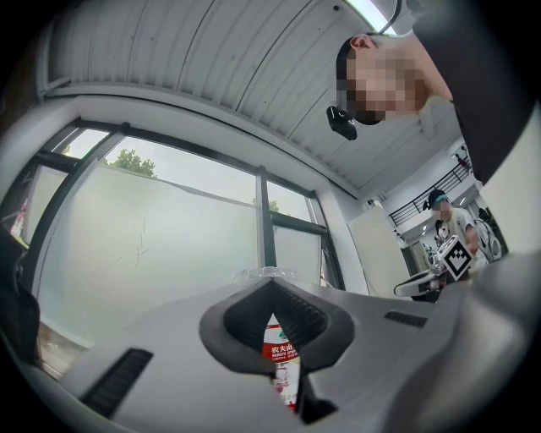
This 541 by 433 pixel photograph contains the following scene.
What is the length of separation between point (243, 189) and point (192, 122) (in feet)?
2.793

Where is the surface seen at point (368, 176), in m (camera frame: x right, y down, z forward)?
(1.906, -0.784, 2.133)

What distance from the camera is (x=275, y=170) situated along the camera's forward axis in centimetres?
155.0

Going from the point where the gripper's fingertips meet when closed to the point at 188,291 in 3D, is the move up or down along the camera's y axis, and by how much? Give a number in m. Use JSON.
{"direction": "down", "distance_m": 0.391}

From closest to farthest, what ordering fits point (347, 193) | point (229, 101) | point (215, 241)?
point (215, 241) → point (229, 101) → point (347, 193)

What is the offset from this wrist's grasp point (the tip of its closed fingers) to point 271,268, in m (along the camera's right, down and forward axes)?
(-0.010, 0.098, 0.237)

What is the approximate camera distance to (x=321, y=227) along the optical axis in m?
1.542

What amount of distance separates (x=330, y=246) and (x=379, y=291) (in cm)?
72.3

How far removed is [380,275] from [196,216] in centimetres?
168.4

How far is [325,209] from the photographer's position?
5.512ft

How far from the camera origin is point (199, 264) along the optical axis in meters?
0.711

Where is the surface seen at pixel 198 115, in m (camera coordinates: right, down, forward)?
(-0.710, -0.958, 0.924)

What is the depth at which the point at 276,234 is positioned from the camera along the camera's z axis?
1.176 metres

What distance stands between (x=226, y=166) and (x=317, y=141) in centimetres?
126.4

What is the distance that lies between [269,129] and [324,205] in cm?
121.8

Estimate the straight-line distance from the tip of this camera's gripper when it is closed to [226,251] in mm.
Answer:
841

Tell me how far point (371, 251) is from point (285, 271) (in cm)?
121.4

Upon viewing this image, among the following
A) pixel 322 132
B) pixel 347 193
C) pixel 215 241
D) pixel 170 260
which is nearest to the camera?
pixel 170 260

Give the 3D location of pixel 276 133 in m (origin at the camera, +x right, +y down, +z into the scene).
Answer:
(0.051, -0.992, 1.374)

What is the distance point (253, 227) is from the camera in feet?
3.569

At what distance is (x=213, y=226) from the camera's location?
0.892 m

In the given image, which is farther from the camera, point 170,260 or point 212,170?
point 212,170

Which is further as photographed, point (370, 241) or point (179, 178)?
point (370, 241)

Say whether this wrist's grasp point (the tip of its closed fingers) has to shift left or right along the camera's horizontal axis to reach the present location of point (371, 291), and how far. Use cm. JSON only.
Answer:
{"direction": "right", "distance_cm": 95.6}

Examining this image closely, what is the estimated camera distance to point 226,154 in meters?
1.279

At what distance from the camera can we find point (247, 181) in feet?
4.570

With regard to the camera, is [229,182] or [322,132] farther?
[322,132]
